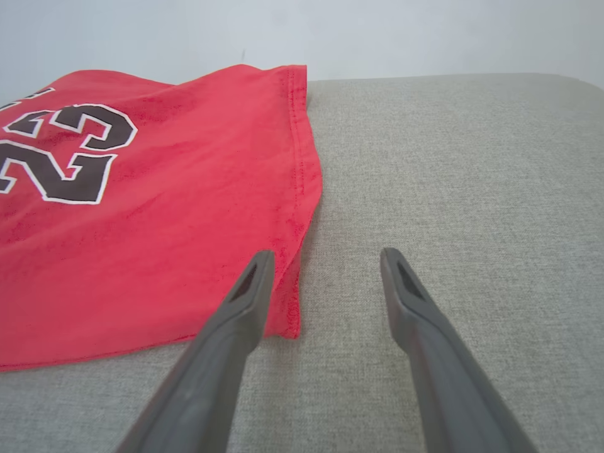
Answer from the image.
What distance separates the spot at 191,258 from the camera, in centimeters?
The depth is 16.7 cm.

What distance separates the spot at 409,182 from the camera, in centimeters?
The depth is 19.3 cm.

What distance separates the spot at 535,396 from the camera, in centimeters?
The depth is 10.2 cm.

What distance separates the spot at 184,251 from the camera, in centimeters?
The depth is 17.0 cm.

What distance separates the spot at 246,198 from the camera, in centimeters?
The depth is 19.1 cm.

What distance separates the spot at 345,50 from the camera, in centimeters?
The depth is 50.9 cm.

